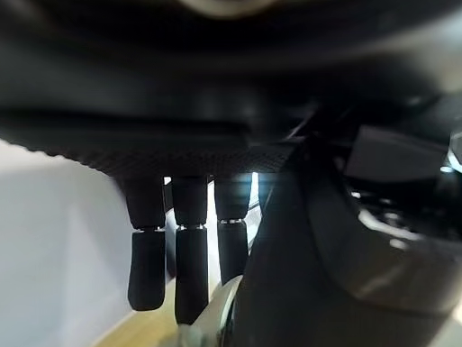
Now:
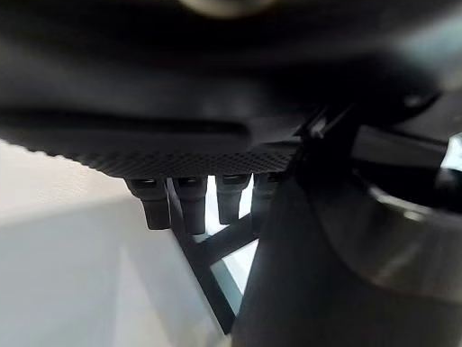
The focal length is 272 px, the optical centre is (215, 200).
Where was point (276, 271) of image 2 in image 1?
on the gripper
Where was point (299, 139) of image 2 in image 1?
on the gripper
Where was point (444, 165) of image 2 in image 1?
on the gripper
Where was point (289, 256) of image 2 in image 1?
on the gripper
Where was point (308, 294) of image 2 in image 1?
on the gripper
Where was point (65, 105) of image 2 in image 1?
on the gripper
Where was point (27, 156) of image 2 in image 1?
out of view
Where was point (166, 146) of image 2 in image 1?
on the gripper
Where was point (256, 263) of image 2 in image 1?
on the gripper
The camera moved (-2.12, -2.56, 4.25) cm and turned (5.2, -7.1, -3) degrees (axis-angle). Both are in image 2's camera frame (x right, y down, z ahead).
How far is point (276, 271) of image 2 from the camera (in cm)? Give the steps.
In image 1: it moves with the camera, so can't triangulate
Depth by eye ≈ 7.0 cm
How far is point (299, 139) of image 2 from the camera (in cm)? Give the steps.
In image 1: it moves with the camera, so can't triangulate
Depth by eye ≈ 6.5 cm
